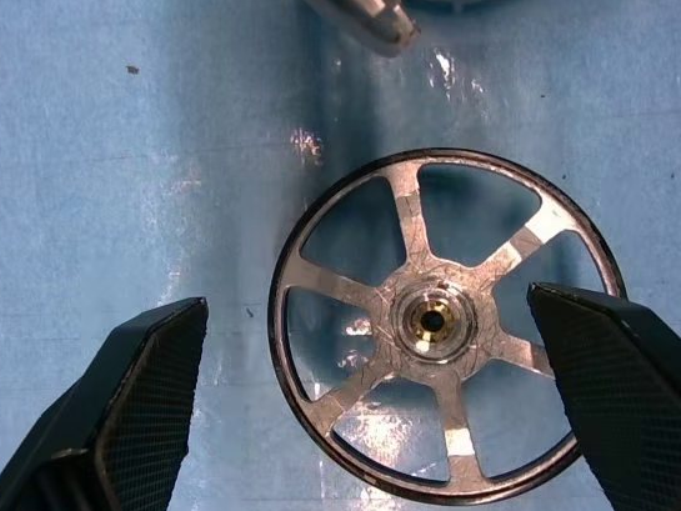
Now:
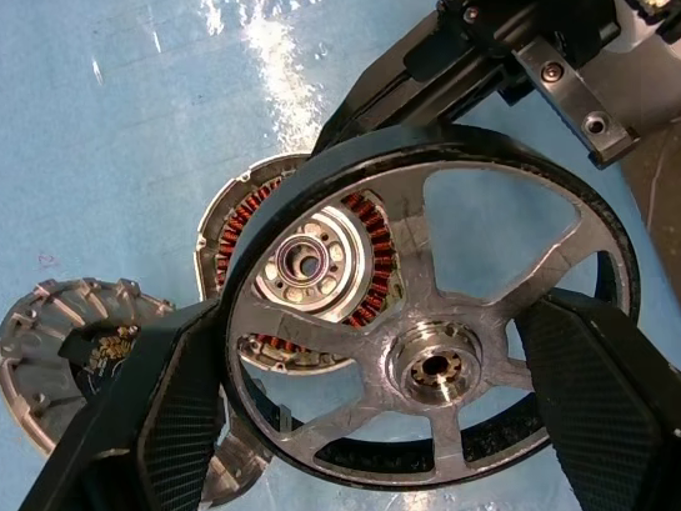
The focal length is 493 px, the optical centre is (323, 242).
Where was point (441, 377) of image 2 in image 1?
moved
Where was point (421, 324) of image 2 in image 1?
moved
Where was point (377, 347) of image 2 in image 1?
moved
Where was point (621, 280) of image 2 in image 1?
on the gripper
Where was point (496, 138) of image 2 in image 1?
on the gripper
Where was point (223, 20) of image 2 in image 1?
out of view
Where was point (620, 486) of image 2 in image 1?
on the gripper
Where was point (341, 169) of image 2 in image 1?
moved
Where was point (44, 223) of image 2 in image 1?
out of view
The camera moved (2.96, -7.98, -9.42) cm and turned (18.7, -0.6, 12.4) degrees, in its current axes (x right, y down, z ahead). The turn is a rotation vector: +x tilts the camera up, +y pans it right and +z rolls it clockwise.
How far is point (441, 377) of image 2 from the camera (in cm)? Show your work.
Match in image 1: it moved, so can't triangulate
Depth: about 9.8 cm
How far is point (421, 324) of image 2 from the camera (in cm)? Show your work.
Match in image 1: it moved, so can't triangulate
Depth: about 9.2 cm
